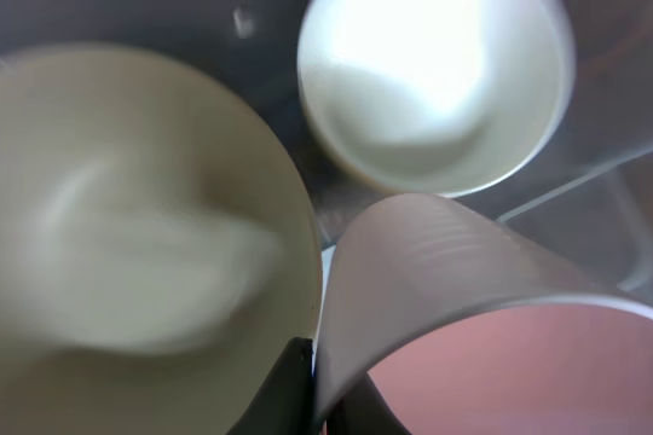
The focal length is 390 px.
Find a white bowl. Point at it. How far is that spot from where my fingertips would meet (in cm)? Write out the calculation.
Where the fingertips would meet: at (306, 357), depth ≈ 9.5 cm
White bowl: at (437, 76), depth ≈ 22.4 cm
Forward = object depth − fingertip depth = 22.4 − 9.5 = 12.9 cm
Right of the fingertips ≈ 7.3 cm
Down from the fingertips ≈ -11.5 cm
Distance = √(forward² + right² + down²) = √(12.9² + 7.3² + (-11.5)²) = 18.8 cm
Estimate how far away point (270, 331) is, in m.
0.184
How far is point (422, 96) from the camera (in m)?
0.226
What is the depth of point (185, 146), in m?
0.193
